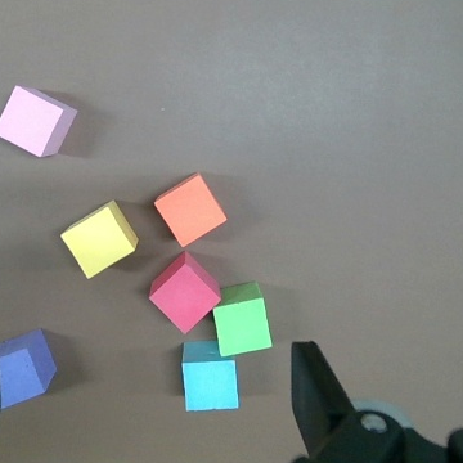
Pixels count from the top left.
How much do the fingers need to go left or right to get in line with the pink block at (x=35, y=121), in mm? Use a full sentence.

Relative to the jaws, the side-to-side position of the pink block at (x=35, y=121) is 144 mm left.

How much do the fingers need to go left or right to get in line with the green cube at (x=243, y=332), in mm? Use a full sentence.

Relative to the jaws, the side-to-side position of the green cube at (x=243, y=332) is 88 mm right.

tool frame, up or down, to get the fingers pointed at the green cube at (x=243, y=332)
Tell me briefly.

Move down.

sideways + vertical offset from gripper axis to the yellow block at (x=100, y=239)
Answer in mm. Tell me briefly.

You'd move 73 mm left and 67 mm down.

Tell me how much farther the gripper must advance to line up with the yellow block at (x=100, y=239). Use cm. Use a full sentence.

The approach depth from the fingertips to the yellow block at (x=100, y=239) is about 39.2 cm.

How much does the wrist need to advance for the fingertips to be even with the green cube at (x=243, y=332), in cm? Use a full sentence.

Along the gripper's pointing direction, the green cube at (x=243, y=332) lies ahead of the fingertips by 38.4 cm.

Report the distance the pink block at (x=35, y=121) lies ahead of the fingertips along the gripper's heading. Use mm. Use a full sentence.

Looking down the gripper's axis, the fingertips are behind the pink block at (x=35, y=121) by 395 mm.

